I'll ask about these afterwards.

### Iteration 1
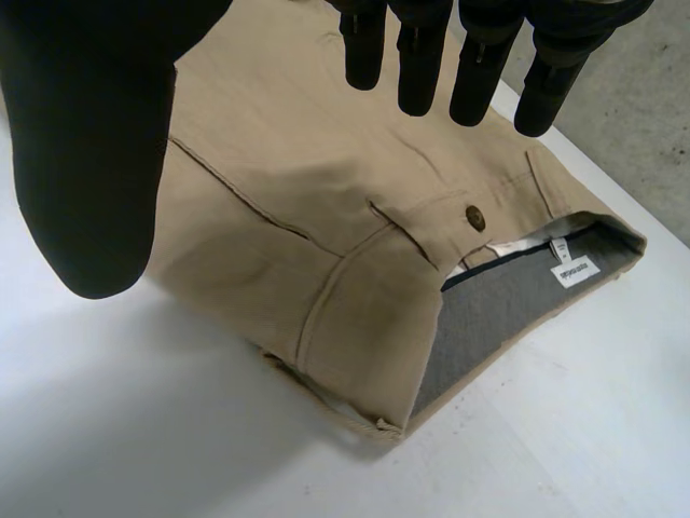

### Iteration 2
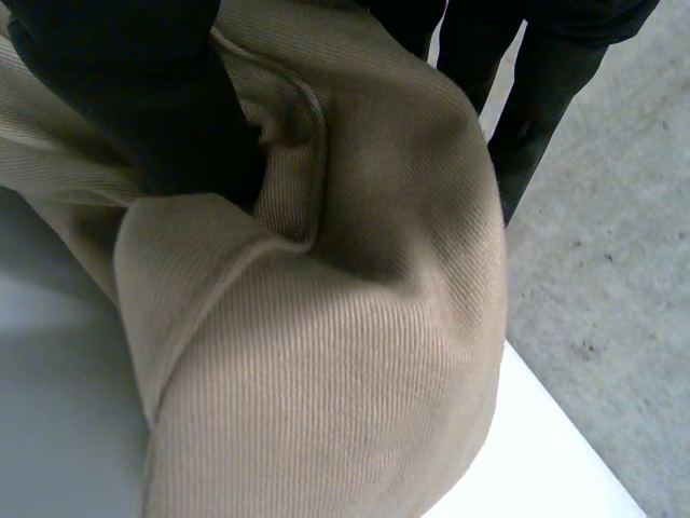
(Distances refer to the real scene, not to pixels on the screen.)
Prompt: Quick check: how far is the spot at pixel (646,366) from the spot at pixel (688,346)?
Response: 4.9 cm

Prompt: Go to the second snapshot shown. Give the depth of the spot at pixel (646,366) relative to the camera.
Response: 50.9 cm

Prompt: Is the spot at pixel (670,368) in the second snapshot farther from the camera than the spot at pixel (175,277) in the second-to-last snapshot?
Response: Yep

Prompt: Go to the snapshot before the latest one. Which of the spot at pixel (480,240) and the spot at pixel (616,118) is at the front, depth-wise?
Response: The spot at pixel (480,240)

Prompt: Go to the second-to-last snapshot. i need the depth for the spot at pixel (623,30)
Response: 56.4 cm

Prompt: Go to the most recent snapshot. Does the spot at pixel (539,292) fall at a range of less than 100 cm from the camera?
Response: Yep

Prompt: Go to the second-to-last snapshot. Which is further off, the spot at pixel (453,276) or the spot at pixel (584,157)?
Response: The spot at pixel (584,157)

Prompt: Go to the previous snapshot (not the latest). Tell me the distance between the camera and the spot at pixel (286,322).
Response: 17.7 cm

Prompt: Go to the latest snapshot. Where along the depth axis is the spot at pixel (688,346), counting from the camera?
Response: 49.2 cm

